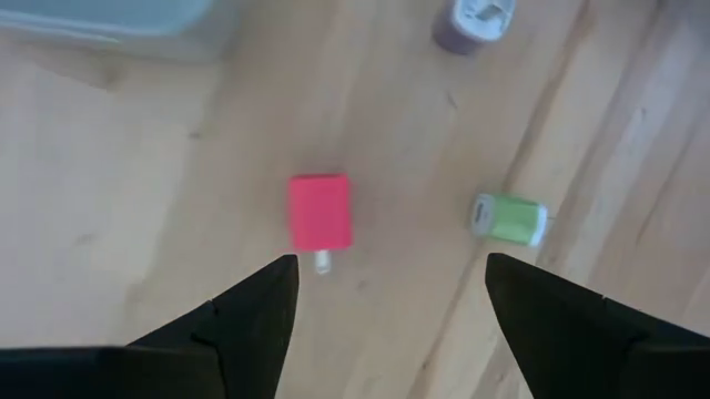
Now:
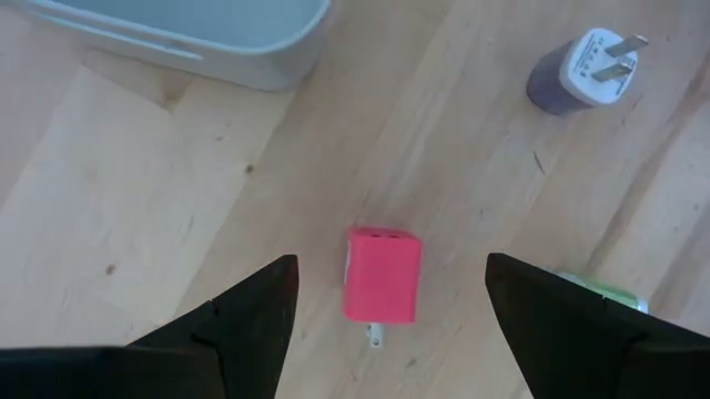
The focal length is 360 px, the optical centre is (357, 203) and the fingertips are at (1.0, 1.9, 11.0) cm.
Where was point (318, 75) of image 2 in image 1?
[241, 43]
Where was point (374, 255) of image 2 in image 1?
[312, 196]
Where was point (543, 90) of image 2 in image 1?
[443, 33]
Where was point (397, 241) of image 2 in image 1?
[331, 181]
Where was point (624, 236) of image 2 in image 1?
[532, 155]
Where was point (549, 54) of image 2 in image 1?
[448, 0]
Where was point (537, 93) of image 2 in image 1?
[440, 37]
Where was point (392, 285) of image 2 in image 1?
[326, 216]
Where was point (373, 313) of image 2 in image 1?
[316, 243]
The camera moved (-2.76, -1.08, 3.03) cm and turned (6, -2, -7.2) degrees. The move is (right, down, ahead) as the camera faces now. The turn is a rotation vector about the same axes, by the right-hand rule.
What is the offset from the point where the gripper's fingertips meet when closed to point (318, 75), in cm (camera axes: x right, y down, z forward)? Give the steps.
Match in image 1: (241, 43)
Lens distortion: small
With the camera's turn undone = (241, 43) rotated by (-6, 2, 7.2) degrees = (277, 76)
Parallax in x = 277 - 318 = -41 px
Pixels from centre = 277 - 357 = -80 px
Depth = (focal length * move right - pixels from centre * move ahead) / parallax = (360 * (-2.76) - (-80) * 3.03) / (-41) = (-993.6 - (-242.4)) / (-41) = -751.2 / (-41) = 18.3 cm
Right of the camera = (x - centre x) * depth / focal length = (318 - 357) * 18.3 / 360 = -2.0 cm
Down from the camera = (y - centre y) * depth / focal length = (75 - 203) * 18.3 / 360 = -6.5 cm
Offset = (right, down, depth) - fingertips = (-2.0, -6.5, 18.3) - (1.0, 1.9, 11.0) = (-3.0, -8.4, 7.3) cm
Between the fingers? no
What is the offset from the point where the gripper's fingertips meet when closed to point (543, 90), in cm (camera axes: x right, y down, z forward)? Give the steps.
Match in image 1: (443, 33)
Lens distortion: small
With the camera's turn undone = (443, 33) rotated by (-6, 2, 7.2) degrees = (470, 88)
Parallax in x = 470 - 543 = -73 px
Pixels from centre = 470 - 357 = 113 px
Depth = (focal length * move right - pixels from centre * move ahead) / parallax = (360 * (-2.76) - 113 * 3.03) / (-73) = (-993.6 - 342.39) / (-73) = -1335.99 / (-73) = 18.3 cm
Right of the camera = (x - centre x) * depth / focal length = (543 - 357) * 18.3 / 360 = 9.5 cm
Down from the camera = (y - centre y) * depth / focal length = (90 - 203) * 18.3 / 360 = -5.7 cm
Offset = (right, down, depth) - fingertips = (9.5, -5.7, 18.3) - (1.0, 1.9, 11.0) = (8.5, -7.6, 7.3) cm
Between the fingers? no
